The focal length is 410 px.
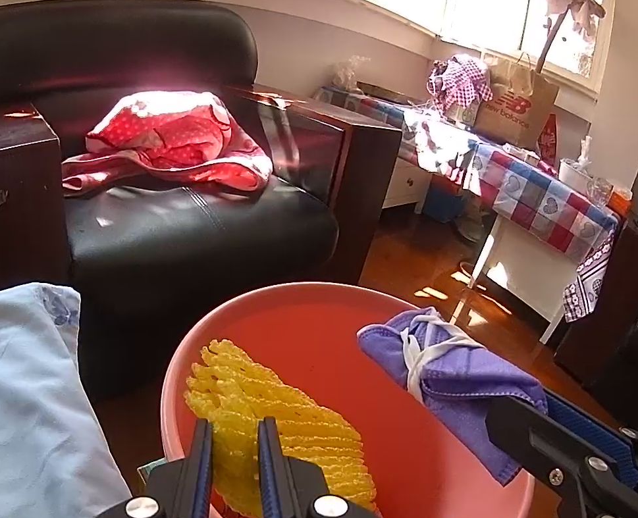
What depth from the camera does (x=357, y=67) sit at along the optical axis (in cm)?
175.1

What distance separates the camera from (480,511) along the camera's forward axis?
209mm

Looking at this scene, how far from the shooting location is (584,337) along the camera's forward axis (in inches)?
44.15

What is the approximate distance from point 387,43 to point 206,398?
2.05 meters

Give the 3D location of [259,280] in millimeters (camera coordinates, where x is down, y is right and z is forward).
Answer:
(41, -114, 780)

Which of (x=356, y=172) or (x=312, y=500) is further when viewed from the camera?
(x=356, y=172)

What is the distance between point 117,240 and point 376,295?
46.6 centimetres

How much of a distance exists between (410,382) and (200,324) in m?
0.13

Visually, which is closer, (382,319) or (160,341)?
(382,319)

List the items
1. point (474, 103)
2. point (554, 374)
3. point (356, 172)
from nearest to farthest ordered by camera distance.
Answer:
point (356, 172)
point (554, 374)
point (474, 103)

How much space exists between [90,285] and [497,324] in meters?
1.27

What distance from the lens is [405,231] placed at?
1809mm

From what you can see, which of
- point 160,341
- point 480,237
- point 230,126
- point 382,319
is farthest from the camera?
point 480,237

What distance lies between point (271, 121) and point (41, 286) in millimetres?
789

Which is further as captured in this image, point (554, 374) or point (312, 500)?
point (554, 374)

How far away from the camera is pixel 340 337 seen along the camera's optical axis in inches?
12.25

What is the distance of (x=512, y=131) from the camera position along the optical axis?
58.59 inches

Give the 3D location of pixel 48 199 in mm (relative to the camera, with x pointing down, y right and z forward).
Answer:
(-96, -355, 457)

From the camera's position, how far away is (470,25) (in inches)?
73.38

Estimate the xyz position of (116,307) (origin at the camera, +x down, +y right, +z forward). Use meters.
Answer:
(0.072, -0.322, 0.589)

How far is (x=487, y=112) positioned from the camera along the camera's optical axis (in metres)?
1.53

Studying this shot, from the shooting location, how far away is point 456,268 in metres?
1.62

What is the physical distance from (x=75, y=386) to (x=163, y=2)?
1147 millimetres
